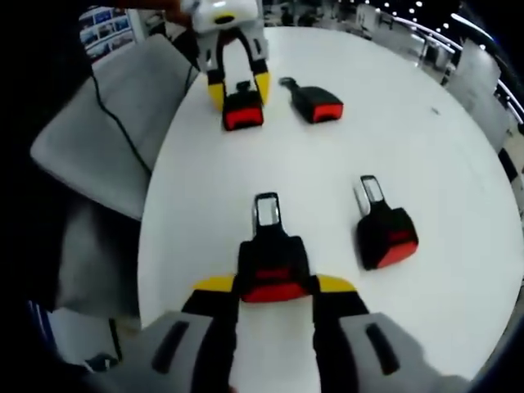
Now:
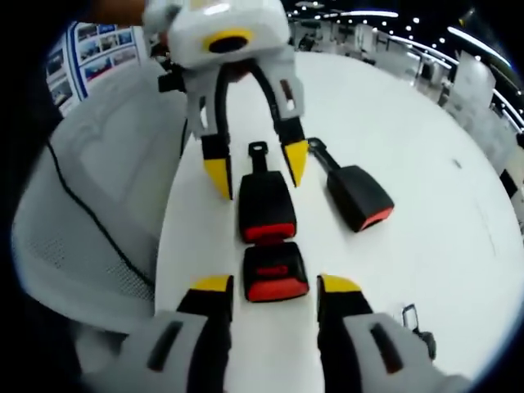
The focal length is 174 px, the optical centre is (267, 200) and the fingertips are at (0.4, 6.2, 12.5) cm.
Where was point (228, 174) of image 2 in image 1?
[224, 95]
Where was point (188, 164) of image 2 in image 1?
[193, 95]
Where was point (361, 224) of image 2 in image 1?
[313, 112]
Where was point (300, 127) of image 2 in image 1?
[264, 65]
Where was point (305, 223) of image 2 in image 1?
[273, 126]
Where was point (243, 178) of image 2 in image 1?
[230, 95]
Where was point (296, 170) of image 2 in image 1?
[263, 89]
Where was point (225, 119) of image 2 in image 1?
[222, 64]
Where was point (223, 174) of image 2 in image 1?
[221, 94]
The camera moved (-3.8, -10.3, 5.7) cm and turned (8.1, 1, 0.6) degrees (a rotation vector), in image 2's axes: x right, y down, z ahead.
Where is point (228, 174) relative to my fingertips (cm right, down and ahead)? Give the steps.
Same point in image 1: (224, 95)
Lens distortion: too large to triangulate
Depth ≈ 15.6 cm
Right of the camera = (x - centre x) × depth / focal length = (228 - 267) × 15.6 / 174 = -3.5 cm
Down from the camera = (y - centre y) × depth / focal length = (174 - 200) × 15.6 / 174 = -2.3 cm
From the fingertips = (right, down, depth) - fingertips = (-3.5, -2.3, 15.6) - (0.4, 6.2, 12.5) = (-3.9, -8.5, 3.1) cm
Between the fingers? no
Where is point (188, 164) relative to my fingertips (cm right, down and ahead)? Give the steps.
Same point in image 1: (193, 95)
Lens distortion: too large to triangulate
Depth ≈ 24.6 cm
Right of the camera ≈ -12.2 cm
Down from the camera ≈ -5.5 cm
From the fingertips = (right, down, depth) - fingertips = (-12.2, -5.5, 24.6) - (0.4, 6.2, 12.5) = (-12.6, -11.7, 12.1) cm
Between the fingers? no
